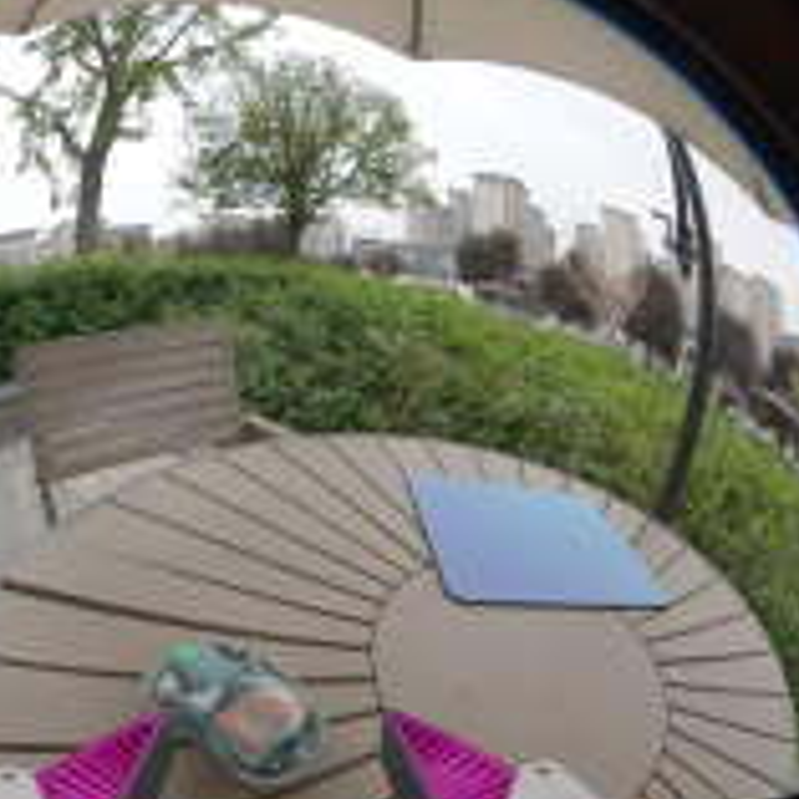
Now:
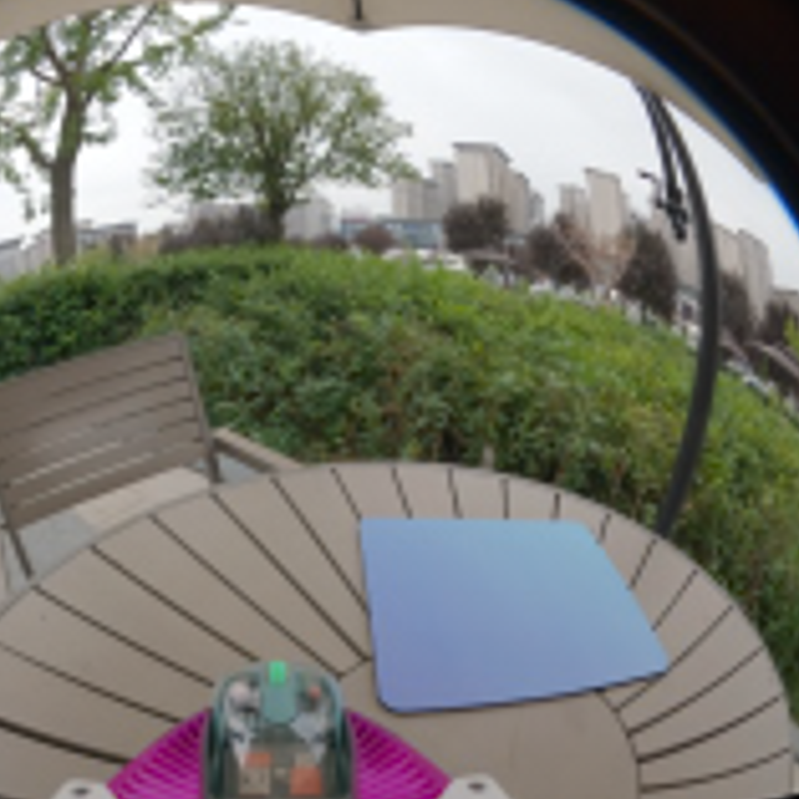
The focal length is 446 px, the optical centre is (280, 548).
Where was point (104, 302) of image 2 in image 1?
[124, 297]
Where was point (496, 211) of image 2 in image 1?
[509, 244]
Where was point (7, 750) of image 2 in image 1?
[92, 626]
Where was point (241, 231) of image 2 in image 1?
[256, 243]
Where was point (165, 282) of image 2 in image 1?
[183, 284]
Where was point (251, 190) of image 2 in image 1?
[272, 204]
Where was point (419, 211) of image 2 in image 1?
[433, 238]
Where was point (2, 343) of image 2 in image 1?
[21, 325]
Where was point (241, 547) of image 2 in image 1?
[307, 483]
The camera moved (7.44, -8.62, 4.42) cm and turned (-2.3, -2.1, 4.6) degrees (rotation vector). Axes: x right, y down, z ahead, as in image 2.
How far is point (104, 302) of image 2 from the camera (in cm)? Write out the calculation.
In image 1: (124, 297)
Lens distortion: too large to triangulate
Depth ≈ 277.0 cm
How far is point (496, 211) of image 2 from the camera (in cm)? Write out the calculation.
In image 1: (509, 244)
Lens distortion: too large to triangulate
Depth ≈ 388.5 cm
